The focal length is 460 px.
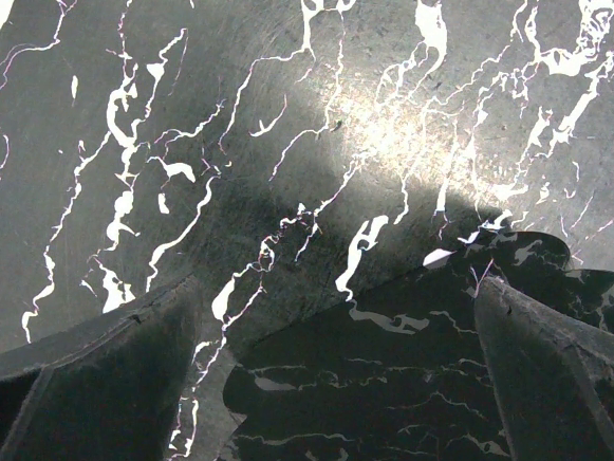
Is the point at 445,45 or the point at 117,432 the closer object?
the point at 117,432

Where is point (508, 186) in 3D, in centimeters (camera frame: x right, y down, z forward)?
(12.0, -2.6, 26.1)

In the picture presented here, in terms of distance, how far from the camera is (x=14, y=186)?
0.791ft

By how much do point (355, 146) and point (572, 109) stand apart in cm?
12.9

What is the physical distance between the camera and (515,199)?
10.39 inches

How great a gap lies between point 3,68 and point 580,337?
0.259 m

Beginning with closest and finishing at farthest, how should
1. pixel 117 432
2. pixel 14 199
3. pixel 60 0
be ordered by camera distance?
pixel 117 432 < pixel 60 0 < pixel 14 199

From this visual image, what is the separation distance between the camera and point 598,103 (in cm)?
25.0

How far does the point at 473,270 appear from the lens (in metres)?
0.262

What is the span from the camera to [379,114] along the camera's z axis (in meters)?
0.243

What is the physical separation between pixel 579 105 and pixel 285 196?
177 millimetres

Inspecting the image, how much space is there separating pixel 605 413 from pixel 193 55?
0.724 feet

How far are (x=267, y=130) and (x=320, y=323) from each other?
11.5 centimetres

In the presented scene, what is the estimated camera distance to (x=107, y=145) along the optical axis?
0.238 m

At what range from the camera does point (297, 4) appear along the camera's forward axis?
0.736 ft

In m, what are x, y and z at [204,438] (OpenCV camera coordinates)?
(-0.064, 0.132, 0.296)

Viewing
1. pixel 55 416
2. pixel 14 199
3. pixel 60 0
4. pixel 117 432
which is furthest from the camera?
pixel 14 199

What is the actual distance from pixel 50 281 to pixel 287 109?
6.24 inches

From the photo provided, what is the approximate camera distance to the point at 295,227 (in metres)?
0.259

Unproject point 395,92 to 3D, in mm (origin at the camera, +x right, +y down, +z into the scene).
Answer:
(48, -74, 240)

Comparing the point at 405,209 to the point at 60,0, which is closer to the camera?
the point at 60,0

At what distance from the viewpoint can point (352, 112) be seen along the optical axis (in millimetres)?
242

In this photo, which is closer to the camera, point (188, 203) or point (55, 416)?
point (55, 416)
